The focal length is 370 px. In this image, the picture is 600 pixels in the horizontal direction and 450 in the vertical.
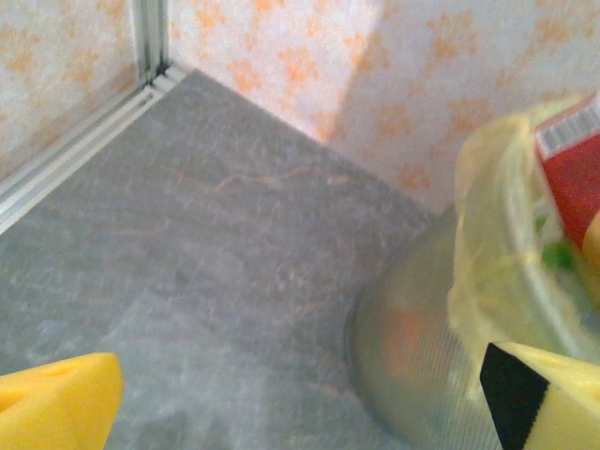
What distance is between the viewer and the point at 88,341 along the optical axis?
0.353m

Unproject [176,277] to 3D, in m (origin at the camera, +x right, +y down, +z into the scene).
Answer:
(-0.131, 0.056, 0.407)

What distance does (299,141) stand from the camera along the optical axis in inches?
21.77

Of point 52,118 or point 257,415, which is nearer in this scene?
point 257,415

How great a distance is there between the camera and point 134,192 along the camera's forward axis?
0.439 m

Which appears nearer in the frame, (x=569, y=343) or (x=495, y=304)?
(x=569, y=343)

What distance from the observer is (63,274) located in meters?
0.375

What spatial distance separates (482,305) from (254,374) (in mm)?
262

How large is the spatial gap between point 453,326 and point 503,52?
1.014 feet

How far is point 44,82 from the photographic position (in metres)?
0.425

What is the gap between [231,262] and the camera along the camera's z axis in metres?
0.433

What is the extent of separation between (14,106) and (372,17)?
0.409m

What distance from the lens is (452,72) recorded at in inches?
15.94

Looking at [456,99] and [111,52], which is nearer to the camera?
[456,99]

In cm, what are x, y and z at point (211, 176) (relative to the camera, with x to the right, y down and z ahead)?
(-10.9, -6.4, 47.9)

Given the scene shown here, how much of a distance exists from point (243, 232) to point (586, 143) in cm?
34.4

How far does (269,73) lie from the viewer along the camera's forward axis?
0.512m
